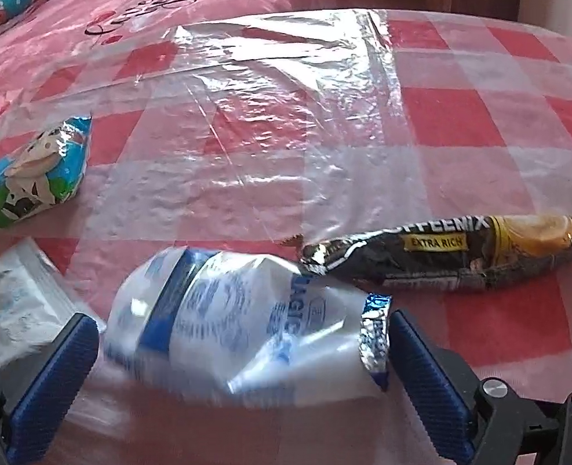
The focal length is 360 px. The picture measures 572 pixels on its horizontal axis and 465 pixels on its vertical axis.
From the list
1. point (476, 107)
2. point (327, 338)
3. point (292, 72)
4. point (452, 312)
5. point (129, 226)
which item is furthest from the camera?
point (292, 72)

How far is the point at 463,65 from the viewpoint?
0.214m

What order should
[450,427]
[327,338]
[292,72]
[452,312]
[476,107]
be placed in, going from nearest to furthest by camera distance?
[450,427]
[327,338]
[452,312]
[476,107]
[292,72]

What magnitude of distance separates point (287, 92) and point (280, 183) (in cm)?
7.8

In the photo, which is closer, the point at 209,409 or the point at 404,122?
the point at 209,409

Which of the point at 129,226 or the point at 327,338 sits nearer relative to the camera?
the point at 327,338

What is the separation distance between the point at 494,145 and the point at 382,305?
124 mm

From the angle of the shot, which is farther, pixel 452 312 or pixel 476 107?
pixel 476 107

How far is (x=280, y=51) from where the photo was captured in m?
0.246

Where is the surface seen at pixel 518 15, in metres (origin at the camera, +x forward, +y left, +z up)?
(1.006, -0.969, 0.833)

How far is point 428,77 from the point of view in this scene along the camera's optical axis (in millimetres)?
207

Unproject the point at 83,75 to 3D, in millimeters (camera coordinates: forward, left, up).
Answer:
(286, 195, 154)

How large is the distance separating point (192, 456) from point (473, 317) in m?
0.111

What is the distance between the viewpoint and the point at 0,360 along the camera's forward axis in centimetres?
10.1

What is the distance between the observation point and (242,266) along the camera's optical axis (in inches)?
4.54

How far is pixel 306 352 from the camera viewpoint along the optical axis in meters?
0.099

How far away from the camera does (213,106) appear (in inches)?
8.40

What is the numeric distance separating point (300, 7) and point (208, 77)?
25.65 inches

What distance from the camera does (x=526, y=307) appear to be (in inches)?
4.58

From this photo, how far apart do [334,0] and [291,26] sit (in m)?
1.058

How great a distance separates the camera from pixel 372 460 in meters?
0.096

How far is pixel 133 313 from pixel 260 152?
4.23 inches

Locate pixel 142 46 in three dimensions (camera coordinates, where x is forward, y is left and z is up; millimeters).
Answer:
(297, 137, 183)
